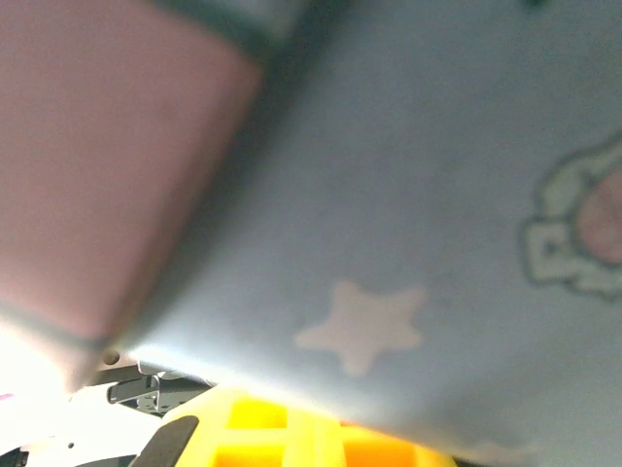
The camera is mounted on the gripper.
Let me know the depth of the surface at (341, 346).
4.6 cm
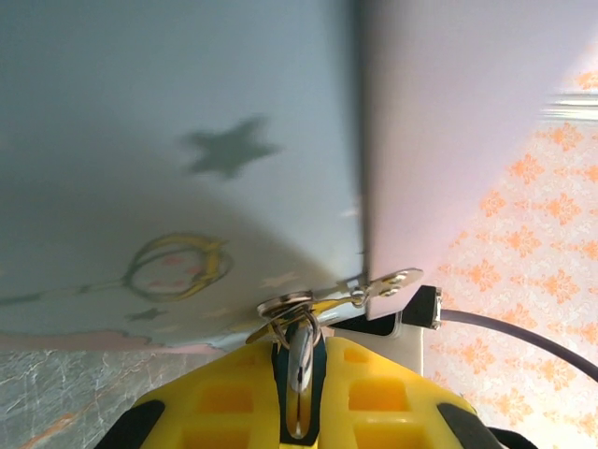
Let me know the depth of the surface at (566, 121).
69.9 cm
